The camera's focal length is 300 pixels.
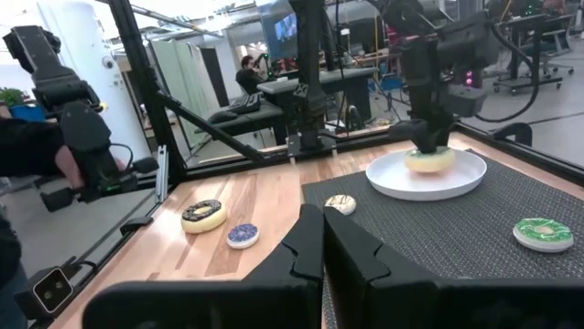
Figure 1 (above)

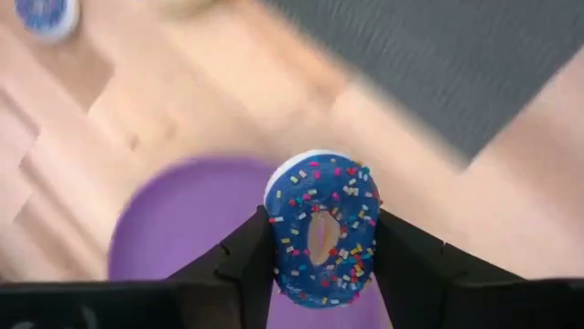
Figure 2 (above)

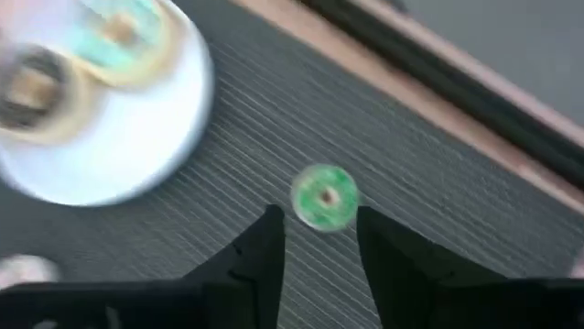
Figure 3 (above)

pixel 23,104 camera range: 0.8 feet.
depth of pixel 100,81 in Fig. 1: 10.4 feet.
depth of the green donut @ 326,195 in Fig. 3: 0.7 feet.
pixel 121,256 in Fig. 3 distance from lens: 0.8 feet.
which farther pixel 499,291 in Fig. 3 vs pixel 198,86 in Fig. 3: Pixel 198,86 in Fig. 3.
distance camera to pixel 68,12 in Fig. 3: 0.9 feet.
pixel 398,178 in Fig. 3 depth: 0.8 feet.
